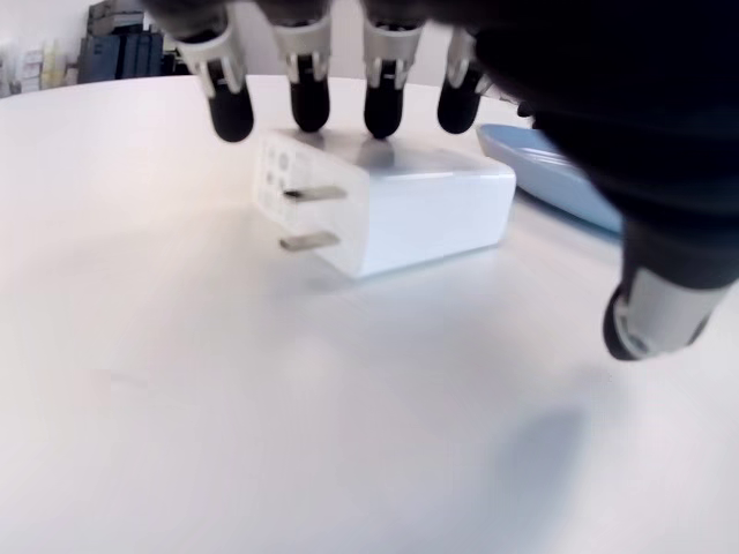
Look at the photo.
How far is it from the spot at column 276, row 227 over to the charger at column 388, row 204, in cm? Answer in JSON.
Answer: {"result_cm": 4.7}
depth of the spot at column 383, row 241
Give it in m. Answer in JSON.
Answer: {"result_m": 0.131}
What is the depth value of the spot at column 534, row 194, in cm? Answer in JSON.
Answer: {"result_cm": 23.0}
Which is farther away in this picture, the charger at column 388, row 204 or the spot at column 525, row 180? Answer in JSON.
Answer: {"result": "spot at column 525, row 180"}
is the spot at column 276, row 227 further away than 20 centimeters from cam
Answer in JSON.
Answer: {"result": false}
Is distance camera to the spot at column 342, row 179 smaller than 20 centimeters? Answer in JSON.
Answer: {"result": true}
